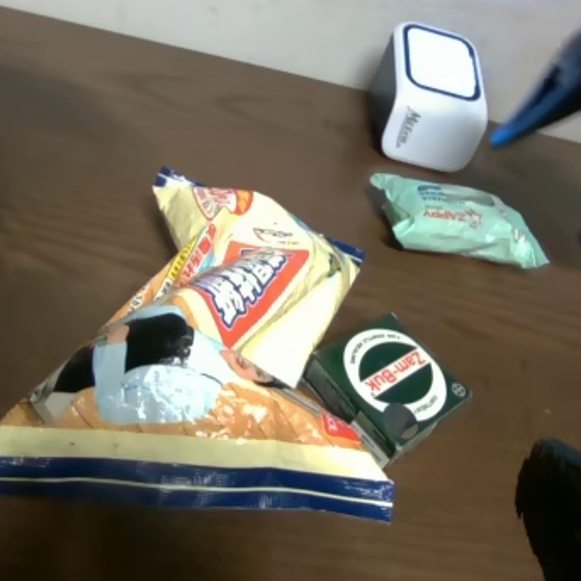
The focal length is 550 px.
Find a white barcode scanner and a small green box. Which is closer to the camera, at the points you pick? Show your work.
White barcode scanner: at (427, 97), depth: about 46.0 cm
Small green box: at (383, 384), depth: about 27.2 cm
Comparison: 27.2 < 46.0
Closer: small green box
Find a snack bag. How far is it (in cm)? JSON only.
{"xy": [451, 218], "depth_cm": 39.1}
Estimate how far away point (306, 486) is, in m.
0.181
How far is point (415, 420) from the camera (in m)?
0.260
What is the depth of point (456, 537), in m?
0.253
